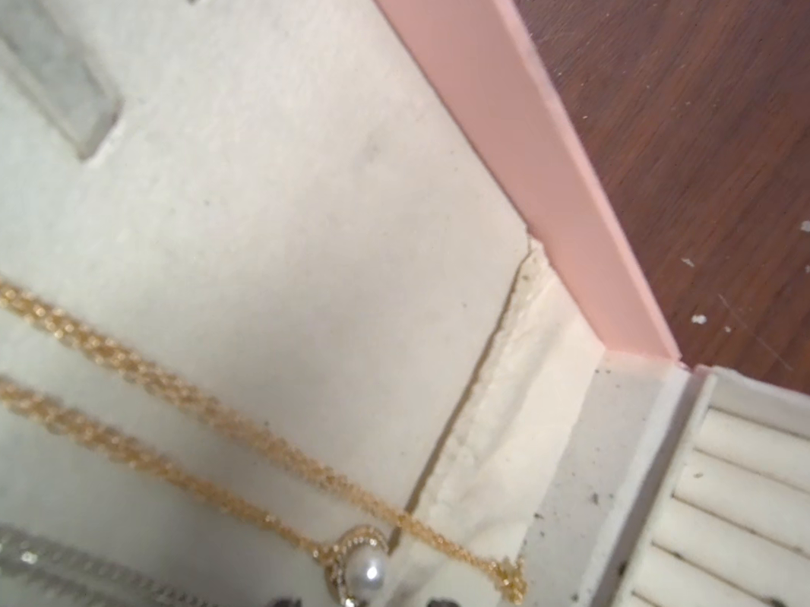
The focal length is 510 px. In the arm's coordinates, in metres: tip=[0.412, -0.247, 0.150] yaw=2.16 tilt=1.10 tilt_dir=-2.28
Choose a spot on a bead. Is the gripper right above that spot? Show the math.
Bead: at (367, 558)
Spot straight below the gripper: (373, 601)
Offset right in the picture ≈ 0.000 m
Offset up in the picture ≈ 0.007 m
Picture right, in the arm's axes = (cos(yaw), sin(yaw)) = (cos(2.16), sin(2.16)) = (-0.556, 0.831)
Picture up, in the arm's axes = (-sin(yaw), cos(yaw)) = (-0.831, -0.556)
Move = offset right × picture right + offset up × picture up = 0.000 × (-0.556, 0.831) + 0.007 × (-0.831, -0.556) = (-0.006, -0.004) m
New position = tip + move = (0.412, -0.247) + (-0.006, -0.004) = (0.406, -0.251) m
Distance to move = √((-0.006)² + (-0.004)²) = 0.007 m
Lined up (within 0.02 m)? 0.007 < 0.02, so yes
